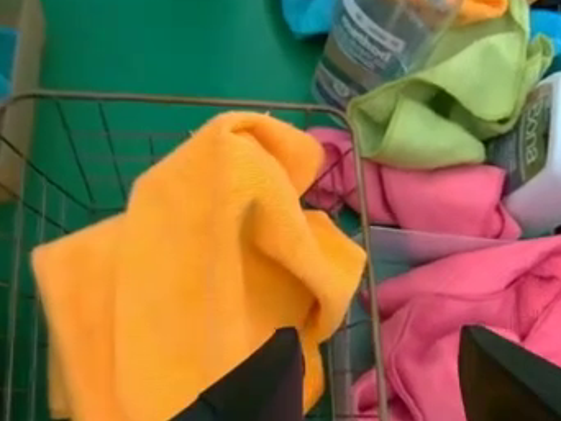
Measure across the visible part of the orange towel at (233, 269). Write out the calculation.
Real span ≈ 18.9 cm
Edges: (47, 316), (351, 240)
Span in pixels = √((351 - 47)² + (316 - 240)²) = 313 px
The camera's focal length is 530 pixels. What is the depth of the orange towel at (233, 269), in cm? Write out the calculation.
Depth = focal length · real span / span in pixels = 530 · 18.9 / 313 = 32.0 cm
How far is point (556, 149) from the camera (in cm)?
38.3
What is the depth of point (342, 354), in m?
0.372
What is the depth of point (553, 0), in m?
0.572
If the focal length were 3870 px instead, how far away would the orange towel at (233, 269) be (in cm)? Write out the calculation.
Depth = focal length · real span / span in pixels = 3870 · 18.9 / 313 = 233.7 cm
